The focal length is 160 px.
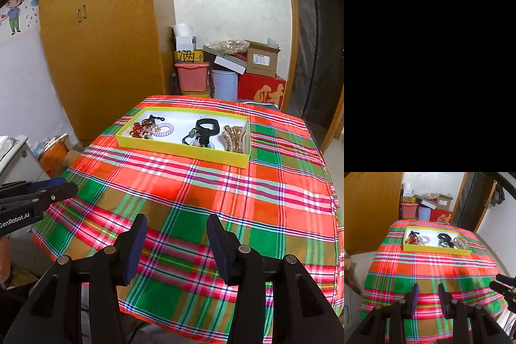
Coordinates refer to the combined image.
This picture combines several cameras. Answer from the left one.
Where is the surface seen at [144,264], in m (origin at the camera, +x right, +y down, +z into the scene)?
(-0.037, 0.119, 0.183)

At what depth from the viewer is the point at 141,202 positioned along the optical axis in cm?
25.4

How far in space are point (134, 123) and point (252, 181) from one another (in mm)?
283

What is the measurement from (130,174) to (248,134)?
0.255 m

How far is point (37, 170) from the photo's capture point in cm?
44.8

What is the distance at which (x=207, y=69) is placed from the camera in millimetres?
919

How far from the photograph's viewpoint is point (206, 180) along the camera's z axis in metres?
0.271

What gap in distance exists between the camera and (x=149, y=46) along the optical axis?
63.9cm

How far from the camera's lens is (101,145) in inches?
14.76

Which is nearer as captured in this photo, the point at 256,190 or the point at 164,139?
the point at 256,190

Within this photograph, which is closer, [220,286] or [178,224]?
[220,286]

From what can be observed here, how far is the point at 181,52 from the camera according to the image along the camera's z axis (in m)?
0.853

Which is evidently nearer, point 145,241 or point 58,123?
point 145,241

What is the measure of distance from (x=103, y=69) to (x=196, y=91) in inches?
24.75

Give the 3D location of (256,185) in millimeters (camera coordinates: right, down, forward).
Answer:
(144, 22, 252)

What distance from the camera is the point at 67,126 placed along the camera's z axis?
3.559 ft

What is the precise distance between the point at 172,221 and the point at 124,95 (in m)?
0.892
